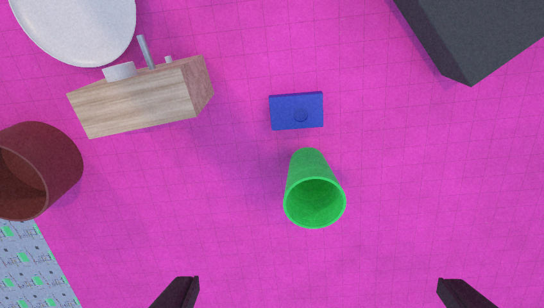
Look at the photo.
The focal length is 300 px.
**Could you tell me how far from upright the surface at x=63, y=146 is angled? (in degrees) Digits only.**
1

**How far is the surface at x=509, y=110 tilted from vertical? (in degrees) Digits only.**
90

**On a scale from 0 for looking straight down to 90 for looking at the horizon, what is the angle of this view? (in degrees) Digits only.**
26

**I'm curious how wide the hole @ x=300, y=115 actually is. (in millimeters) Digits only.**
18

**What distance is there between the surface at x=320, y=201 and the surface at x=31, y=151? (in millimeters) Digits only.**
347

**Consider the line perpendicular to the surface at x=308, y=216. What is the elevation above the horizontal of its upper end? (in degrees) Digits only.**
6

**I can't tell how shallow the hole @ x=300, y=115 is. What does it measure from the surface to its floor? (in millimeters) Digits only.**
4

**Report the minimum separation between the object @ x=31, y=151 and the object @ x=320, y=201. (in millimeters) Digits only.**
280

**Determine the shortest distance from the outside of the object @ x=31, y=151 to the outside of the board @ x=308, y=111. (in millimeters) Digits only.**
268

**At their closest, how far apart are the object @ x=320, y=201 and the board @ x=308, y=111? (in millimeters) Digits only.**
30

